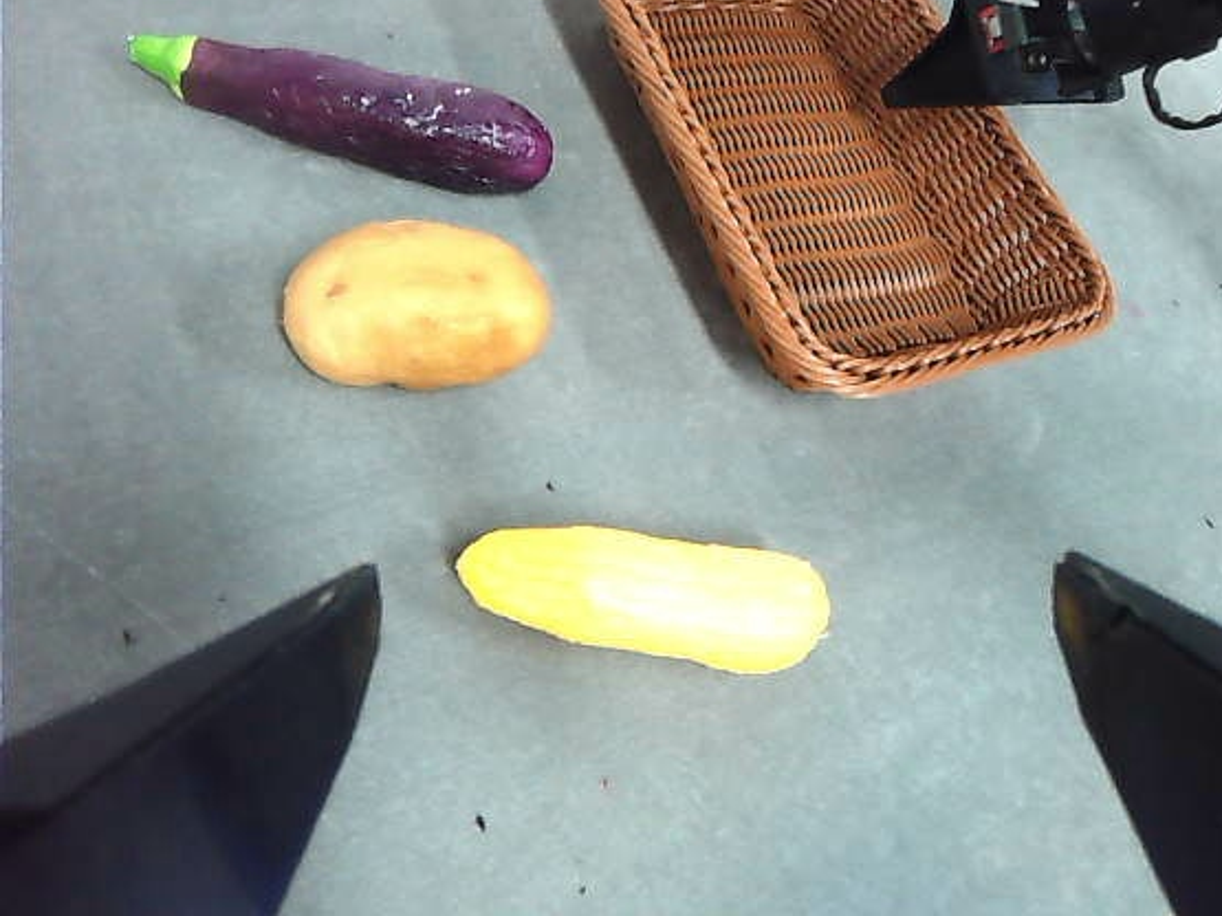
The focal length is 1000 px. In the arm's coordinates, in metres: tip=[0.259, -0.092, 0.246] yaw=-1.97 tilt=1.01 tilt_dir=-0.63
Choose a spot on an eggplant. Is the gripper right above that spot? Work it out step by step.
Eggplant: pixel (437, 133)
Going straight down, the gripper lands at: (468, 878)
Error right in the picture ≈ -0.059 m
Error up in the picture ≈ 0.273 m
Picture right, in the arm's axes = (cos(yaw), sin(yaw)) = (cos(-1.97), sin(-1.97)) = (-0.389, -0.921)
Picture up, in the arm's axes = (-sin(yaw), cos(yaw)) = (0.921, -0.389)
Move = error right · picture right + error up · picture up = -0.059 · (-0.389, -0.921) + 0.273 · (0.921, -0.389) = (0.274, -0.052) m
New position = tip + move = (0.259, -0.092) + (0.274, -0.052) = (0.533, -0.144) m
Length of the move = √(0.274² + (-0.052)²) = 0.279 m
Lined up (within 0.02 m)? 0.279 ≥ 0.02, so no
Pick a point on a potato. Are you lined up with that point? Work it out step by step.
Potato: pixel (412, 304)
Going straight down, the gripper lands at: (468, 878)
Error right in the picture ≈ -0.052 m
Error up in the picture ≈ 0.170 m
Picture right, in the arm's axes = (cos(yaw), sin(yaw)) = (cos(-1.97), sin(-1.97)) = (-0.389, -0.921)
Picture up, in the arm's axes = (-sin(yaw), cos(yaw)) = (0.921, -0.389)
Move = error right · picture right + error up · picture up = -0.052 · (-0.389, -0.921) + 0.170 · (0.921, -0.389) = (0.177, -0.018) m
New position = tip + move = (0.259, -0.092) + (0.177, -0.018) = (0.436, -0.110) m
Length of the move = √(0.177² + (-0.018)²) = 0.178 m
Lined up (within 0.02 m)? 0.178 ≥ 0.02, so no
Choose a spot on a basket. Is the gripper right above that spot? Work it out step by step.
Basket: pixel (897, 249)
Going straight down, the gripper lands at: (468, 878)
Error right in the picture ≈ 0.176 m
Error up in the picture ≈ 0.305 m
Picture right, in the arm's axes = (cos(yaw), sin(yaw)) = (cos(-1.97), sin(-1.97)) = (-0.389, -0.921)
Picture up, in the arm's axes = (-sin(yaw), cos(yaw)) = (0.921, -0.389)
Move = error right · picture right + error up · picture up = 0.176 · (-0.389, -0.921) + 0.305 · (0.921, -0.389) = (0.212, -0.281) m
New position = tip + move = (0.259, -0.092) + (0.212, -0.281) = (0.471, -0.373) m
Length of the move = √(0.212² + (-0.281)²) = 0.352 m
Lined up (within 0.02 m)? 0.352 ≥ 0.02, so no
